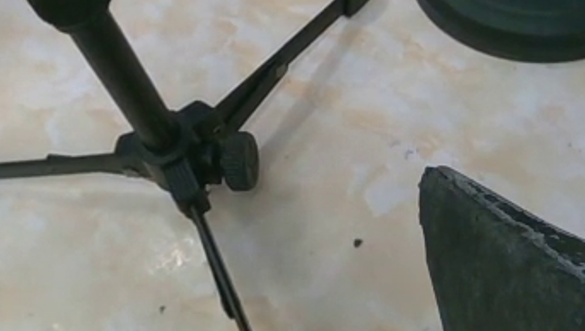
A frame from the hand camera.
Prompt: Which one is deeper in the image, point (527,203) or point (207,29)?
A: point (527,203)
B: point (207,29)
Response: B

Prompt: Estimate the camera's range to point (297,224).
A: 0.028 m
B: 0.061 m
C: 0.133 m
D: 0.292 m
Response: D

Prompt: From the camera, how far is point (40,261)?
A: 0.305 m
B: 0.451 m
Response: A

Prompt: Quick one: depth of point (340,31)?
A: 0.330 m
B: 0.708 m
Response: A

